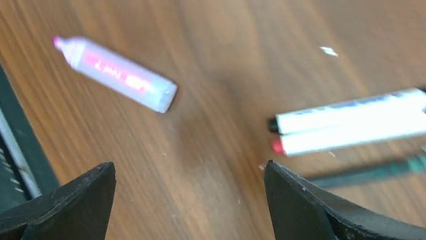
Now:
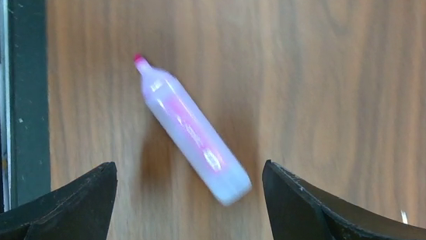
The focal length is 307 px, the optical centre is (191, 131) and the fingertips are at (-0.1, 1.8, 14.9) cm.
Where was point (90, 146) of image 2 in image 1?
[59, 121]
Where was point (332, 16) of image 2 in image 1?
out of view
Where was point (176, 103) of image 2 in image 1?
[90, 55]
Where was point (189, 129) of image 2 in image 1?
[107, 69]
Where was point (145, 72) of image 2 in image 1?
[61, 45]
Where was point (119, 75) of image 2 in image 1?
[52, 59]
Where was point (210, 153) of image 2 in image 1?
[130, 78]
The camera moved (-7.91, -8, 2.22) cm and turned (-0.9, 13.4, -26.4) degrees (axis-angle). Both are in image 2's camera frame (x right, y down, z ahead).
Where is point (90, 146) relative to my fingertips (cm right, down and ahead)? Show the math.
Same point in image 1: (59, 121)
Lens distortion: small
Without the rotation = (59, 121) rotated by (0.9, -13.4, 26.4) degrees = (-12, 31)
Shift in y = 31 - 146 = -115 px
Pixels from centre = 31 - 131 = -100 px
Depth = (focal length * move down - pixels from centre * move ahead) / shift = (307 * (-8) - (-100) * 2.22) / (-115) = (-2456 - (-222)) / (-115) = -2234 / (-115) = 19.4 cm
Right of the camera = (x - centre x) * depth / focal length = (90 - 191) * 19.4 / 307 = -6.4 cm
Down from the camera = (y - centre y) * depth / focal length = (146 - 131) * 19.4 / 307 = 0.9 cm
From the fingertips = (right, down, depth) - fingertips = (-6.4, 0.9, 19.4) - (-0.1, 1.8, 14.9) = (-6.3, -0.9, 4.5) cm
If I closed now, would that point be between the fingertips? no
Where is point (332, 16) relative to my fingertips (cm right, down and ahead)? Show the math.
Same point in image 1: out of view, so can't triangulate
Estimated depth ~ 18.4 cm
Right of the camera ~ 8.6 cm
Down from the camera ~ -7.0 cm
From the fingertips = (right, down, depth) - fingertips = (8.6, -7.0, 18.4) - (-0.1, 1.8, 14.9) = (8.7, -8.8, 3.5) cm
If I closed now, would that point be between the fingertips? no
